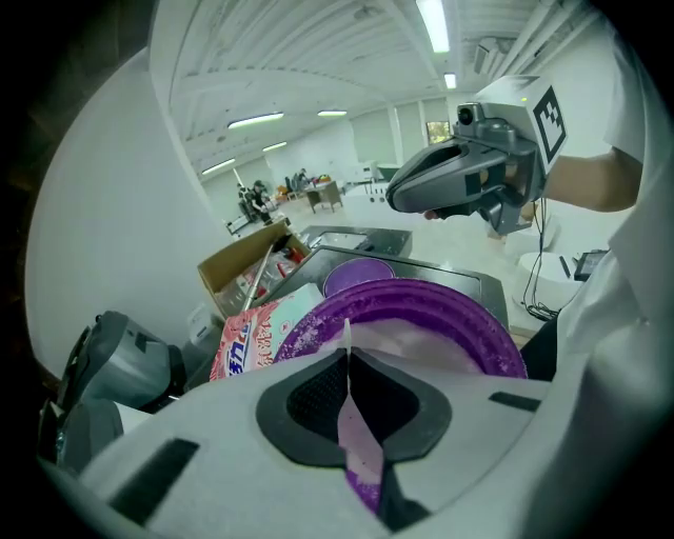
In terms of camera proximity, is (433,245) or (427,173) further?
(433,245)

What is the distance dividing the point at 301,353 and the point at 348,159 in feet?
20.467

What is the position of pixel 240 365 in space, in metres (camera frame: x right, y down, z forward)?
(-0.175, 0.164, 0.220)

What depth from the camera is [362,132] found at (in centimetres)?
428.7

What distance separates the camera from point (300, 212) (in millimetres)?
4798

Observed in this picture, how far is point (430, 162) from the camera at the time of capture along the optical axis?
5.04 inches

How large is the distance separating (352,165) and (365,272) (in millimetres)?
5926

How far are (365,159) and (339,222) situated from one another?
10.695 ft

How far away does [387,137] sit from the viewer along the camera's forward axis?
4.118 meters

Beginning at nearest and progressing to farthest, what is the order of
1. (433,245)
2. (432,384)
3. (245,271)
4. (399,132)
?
(432,384)
(245,271)
(433,245)
(399,132)

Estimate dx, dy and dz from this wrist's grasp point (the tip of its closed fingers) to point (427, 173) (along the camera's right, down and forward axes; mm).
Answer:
(64, -137, 5)

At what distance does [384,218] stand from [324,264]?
280.9 centimetres

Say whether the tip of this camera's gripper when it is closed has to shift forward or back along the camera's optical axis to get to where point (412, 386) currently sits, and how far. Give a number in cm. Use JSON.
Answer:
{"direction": "back", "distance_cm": 5.4}

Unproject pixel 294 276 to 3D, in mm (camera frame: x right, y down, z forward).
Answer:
(-147, 19, 466)

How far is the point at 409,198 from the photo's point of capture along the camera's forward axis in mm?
123

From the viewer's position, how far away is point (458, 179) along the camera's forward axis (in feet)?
0.319

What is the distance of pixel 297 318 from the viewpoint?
253mm

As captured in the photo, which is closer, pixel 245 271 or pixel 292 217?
pixel 245 271

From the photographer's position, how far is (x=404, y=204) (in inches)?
5.08

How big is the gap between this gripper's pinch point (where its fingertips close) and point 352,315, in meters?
0.036

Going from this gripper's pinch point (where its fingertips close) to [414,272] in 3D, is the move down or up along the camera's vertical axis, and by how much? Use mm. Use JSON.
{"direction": "up", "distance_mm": 48}

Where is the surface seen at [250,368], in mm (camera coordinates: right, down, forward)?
(-149, 159, 209)

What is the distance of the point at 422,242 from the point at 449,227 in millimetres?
665

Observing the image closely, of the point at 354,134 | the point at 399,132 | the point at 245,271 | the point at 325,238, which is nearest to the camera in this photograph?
the point at 245,271

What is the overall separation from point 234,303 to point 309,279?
0.544m

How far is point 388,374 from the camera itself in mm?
70
